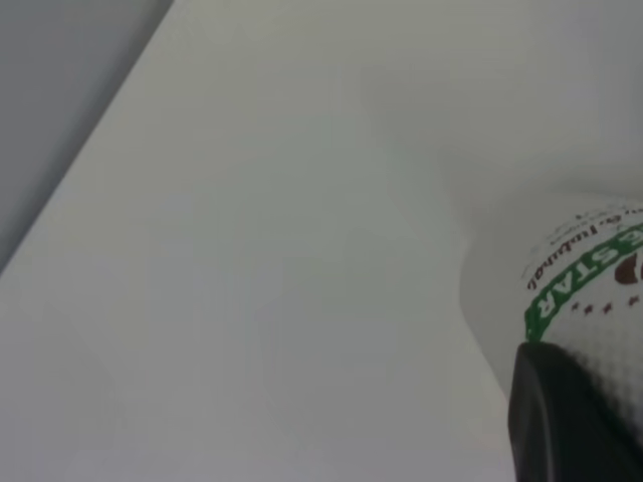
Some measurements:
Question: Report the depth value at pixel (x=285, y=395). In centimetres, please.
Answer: 33.3

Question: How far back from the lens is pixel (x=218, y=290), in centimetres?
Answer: 34.9

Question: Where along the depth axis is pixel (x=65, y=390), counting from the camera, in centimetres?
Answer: 44.6

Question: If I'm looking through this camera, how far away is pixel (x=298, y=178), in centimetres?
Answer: 30.7

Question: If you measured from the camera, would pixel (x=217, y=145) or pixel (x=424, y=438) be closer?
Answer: pixel (x=424, y=438)

